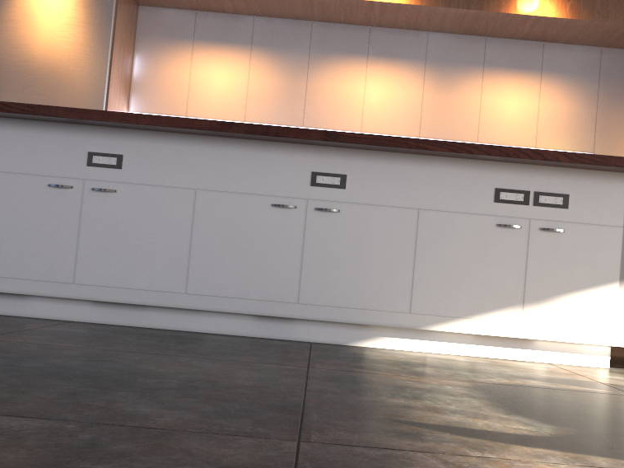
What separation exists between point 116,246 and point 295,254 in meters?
0.83

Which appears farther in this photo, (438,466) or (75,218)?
(75,218)

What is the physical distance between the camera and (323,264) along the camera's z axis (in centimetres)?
335

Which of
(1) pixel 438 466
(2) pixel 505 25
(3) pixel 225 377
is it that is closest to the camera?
(1) pixel 438 466

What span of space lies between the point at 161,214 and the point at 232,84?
297cm

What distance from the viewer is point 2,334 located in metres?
2.63

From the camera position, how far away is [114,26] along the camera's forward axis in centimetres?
559

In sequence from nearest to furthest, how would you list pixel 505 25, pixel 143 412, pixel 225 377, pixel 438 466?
pixel 438 466 < pixel 143 412 < pixel 225 377 < pixel 505 25

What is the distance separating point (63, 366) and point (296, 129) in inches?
65.0

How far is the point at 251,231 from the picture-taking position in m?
3.37

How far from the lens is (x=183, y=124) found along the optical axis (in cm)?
328

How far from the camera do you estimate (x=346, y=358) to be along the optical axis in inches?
111

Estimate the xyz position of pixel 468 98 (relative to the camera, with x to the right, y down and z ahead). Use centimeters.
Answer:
(131, -113, 608)

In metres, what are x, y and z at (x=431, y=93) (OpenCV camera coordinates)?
(1.00, -1.17, 6.09)

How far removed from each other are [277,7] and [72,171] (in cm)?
307

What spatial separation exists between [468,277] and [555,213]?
1.63ft

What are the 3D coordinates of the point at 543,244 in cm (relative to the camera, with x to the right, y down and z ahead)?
(107, 5, 335)

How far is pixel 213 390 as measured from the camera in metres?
1.79

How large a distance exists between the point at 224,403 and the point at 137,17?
5.17 metres

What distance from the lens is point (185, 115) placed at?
20.0 ft

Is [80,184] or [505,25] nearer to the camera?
[80,184]

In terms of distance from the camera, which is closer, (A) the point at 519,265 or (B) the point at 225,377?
(B) the point at 225,377

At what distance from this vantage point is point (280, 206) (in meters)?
3.35
